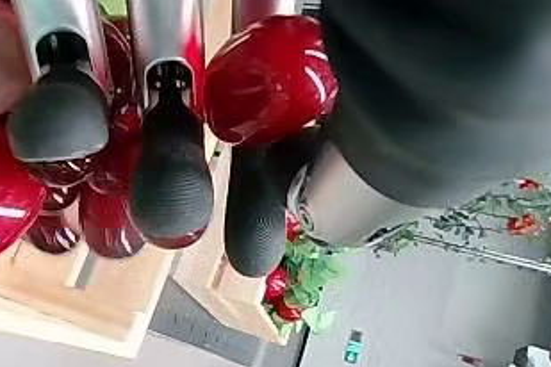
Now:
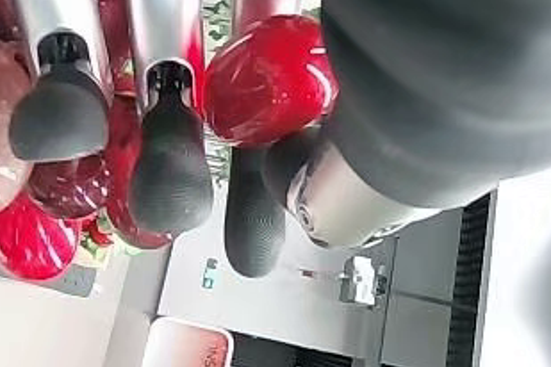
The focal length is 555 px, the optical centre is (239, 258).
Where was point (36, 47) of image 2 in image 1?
on the gripper
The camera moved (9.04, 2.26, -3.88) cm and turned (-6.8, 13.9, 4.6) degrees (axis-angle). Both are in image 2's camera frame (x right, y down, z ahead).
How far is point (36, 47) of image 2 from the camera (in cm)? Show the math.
In image 1: it moves with the camera, so can't triangulate
Depth by eye ≈ 10.6 cm
